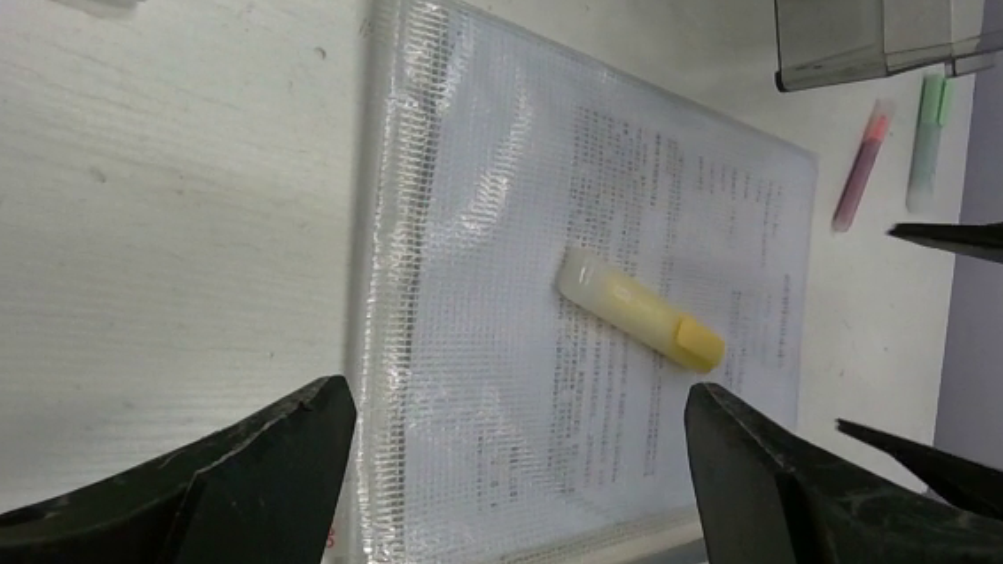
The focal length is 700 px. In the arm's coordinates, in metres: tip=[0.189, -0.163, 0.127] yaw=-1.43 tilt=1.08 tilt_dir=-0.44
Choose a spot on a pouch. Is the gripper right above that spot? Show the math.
Pouch: pixel (504, 188)
Where the gripper would land: (283, 356)
Offset right in the picture: about 0.090 m
Offset up in the picture: about 0.061 m
Picture right, in the arm's axes = (cos(yaw), sin(yaw)) = (cos(-1.43), sin(-1.43)) = (0.140, -0.990)
Picture up, in the arm's axes = (-sin(yaw), cos(yaw)) = (0.990, 0.140)
Move = offset right * picture right + offset up * picture up = 0.090 * (0.140, -0.990) + 0.061 * (0.990, 0.140) = (0.073, -0.081) m
New position = tip + move = (0.189, -0.163) + (0.073, -0.081) = (0.262, -0.244) m
Length of the move = sqrt(0.073^2 + (-0.081)^2) = 0.109 m
Lined up (within 0.02 m)? 0.109 >= 0.02, so no
